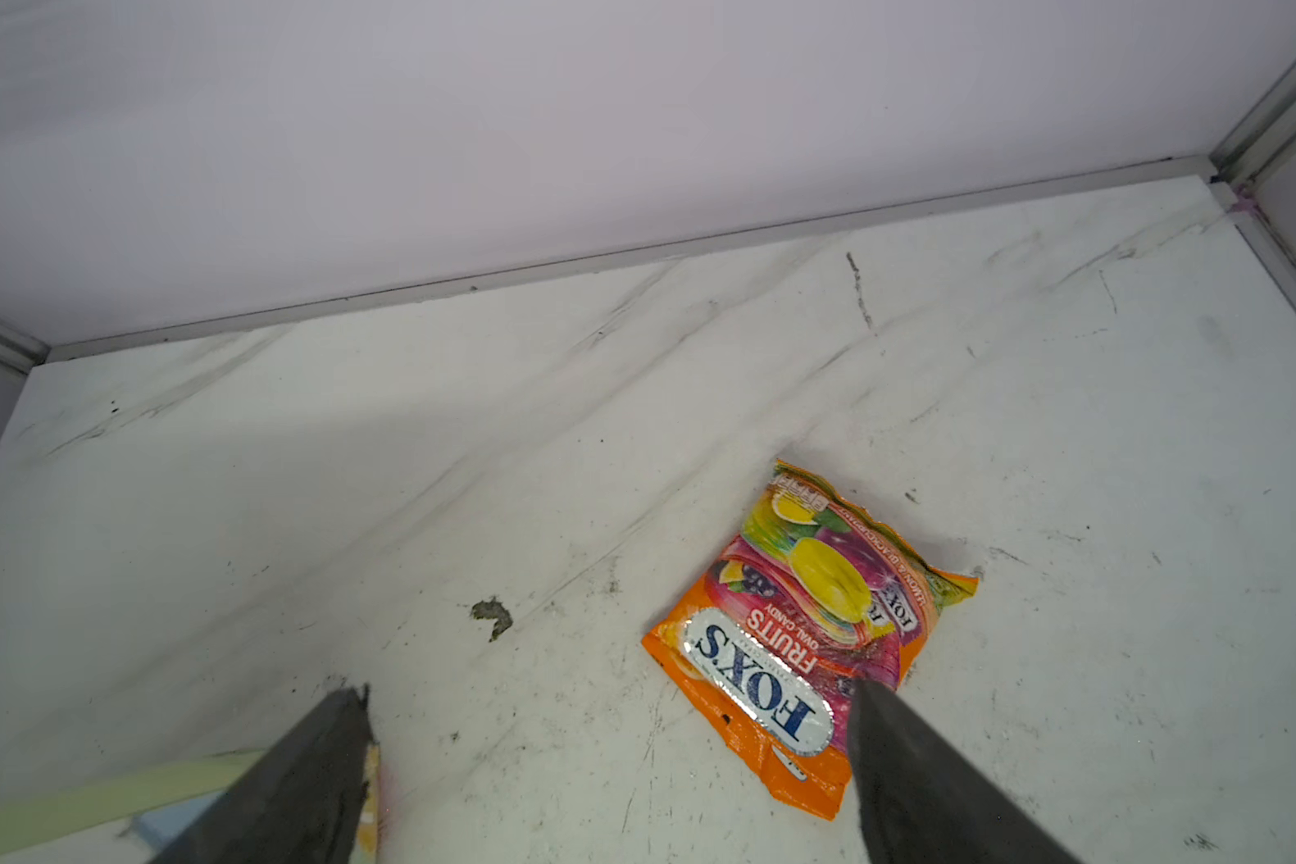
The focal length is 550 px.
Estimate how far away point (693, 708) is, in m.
0.347
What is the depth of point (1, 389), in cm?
58.5
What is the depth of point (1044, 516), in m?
0.360
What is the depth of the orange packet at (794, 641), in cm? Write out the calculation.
Real size ≈ 15.7 cm
Edge pixels: (727, 745), (873, 520)
Size in the image = √((873 − 727)² + (745 − 520)²) = 268 px
Distance from the camera = focal length × real size ÷ size in the image = 550 × 15.7 ÷ 268 = 32.2 cm
